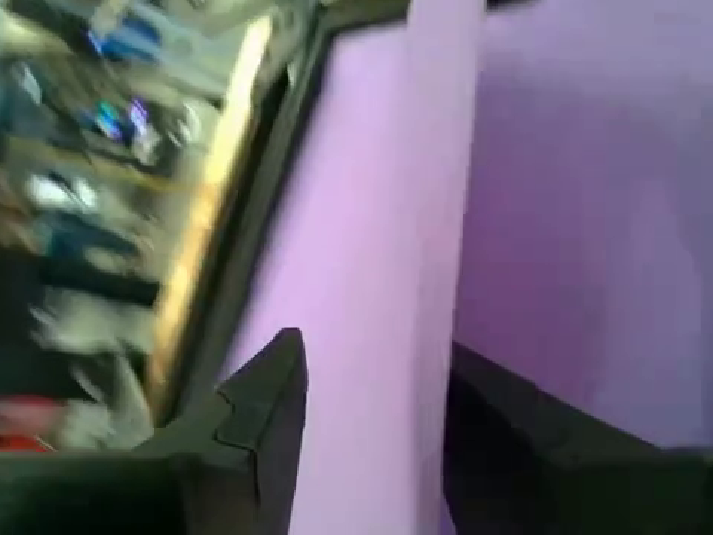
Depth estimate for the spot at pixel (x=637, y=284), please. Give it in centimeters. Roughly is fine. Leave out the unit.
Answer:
13
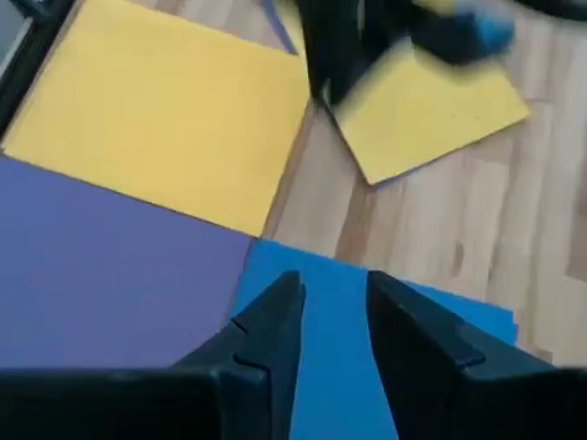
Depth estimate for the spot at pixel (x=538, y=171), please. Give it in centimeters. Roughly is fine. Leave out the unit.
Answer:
48
